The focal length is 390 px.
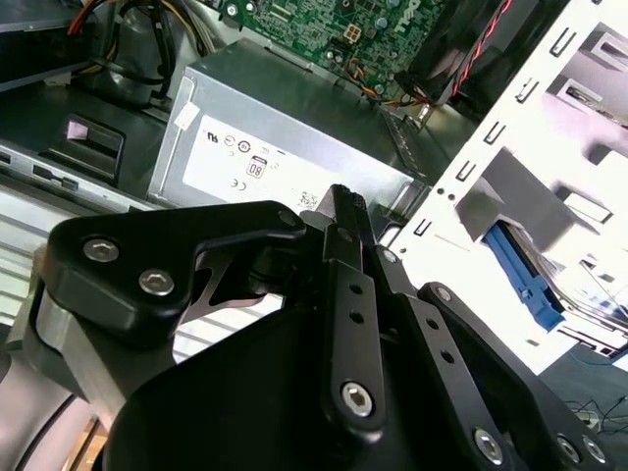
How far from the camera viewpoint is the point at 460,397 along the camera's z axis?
71mm

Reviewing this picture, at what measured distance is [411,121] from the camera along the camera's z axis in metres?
0.328

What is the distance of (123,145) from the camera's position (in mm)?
212

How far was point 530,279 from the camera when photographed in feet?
0.968

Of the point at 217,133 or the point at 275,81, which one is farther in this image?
the point at 275,81

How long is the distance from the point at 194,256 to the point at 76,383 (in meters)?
0.037

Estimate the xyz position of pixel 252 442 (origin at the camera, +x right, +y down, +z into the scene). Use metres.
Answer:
(-0.009, 0.031, 0.058)

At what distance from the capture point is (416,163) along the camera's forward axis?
0.240 metres

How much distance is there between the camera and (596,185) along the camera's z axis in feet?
1.214

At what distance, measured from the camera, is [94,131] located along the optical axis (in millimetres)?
211

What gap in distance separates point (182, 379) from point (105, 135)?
0.192 metres

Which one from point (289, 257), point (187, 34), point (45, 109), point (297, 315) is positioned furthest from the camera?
point (187, 34)

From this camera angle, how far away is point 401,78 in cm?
23.3

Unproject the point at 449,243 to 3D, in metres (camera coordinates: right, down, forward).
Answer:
(0.149, 0.012, 0.422)

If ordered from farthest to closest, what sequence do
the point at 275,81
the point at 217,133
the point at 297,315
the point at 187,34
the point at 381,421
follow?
the point at 187,34 → the point at 275,81 → the point at 217,133 → the point at 297,315 → the point at 381,421

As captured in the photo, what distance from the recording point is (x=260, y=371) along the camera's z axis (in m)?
0.070

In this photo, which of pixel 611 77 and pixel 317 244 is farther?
pixel 611 77

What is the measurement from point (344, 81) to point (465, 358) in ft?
0.908

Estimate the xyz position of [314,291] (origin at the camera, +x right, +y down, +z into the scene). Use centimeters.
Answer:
(0.0, 1.6, 10.3)

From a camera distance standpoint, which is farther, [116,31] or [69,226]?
[116,31]

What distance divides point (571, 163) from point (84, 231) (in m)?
0.409

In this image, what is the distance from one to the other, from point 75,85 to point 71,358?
1.076 feet

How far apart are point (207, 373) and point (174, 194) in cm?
17.6
